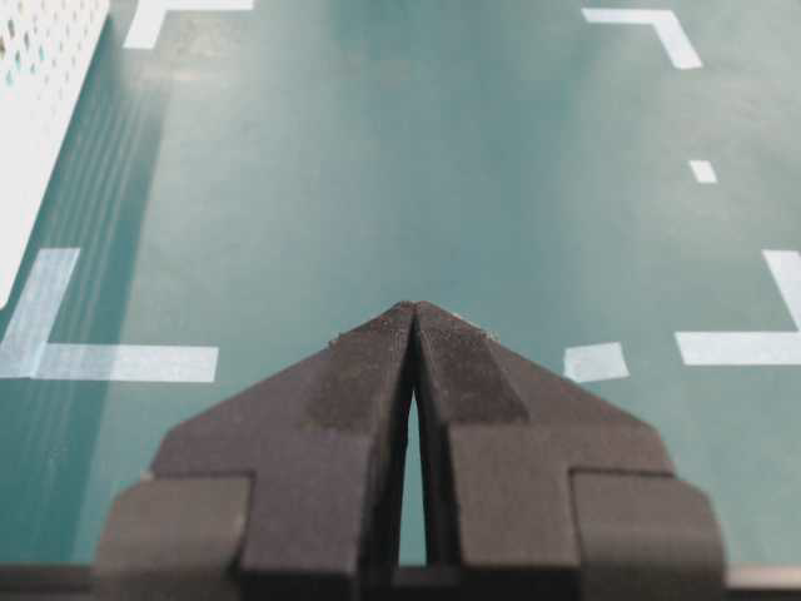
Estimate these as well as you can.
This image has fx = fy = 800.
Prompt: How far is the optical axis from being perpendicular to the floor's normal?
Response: 48 degrees

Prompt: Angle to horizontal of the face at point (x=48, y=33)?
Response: 85 degrees

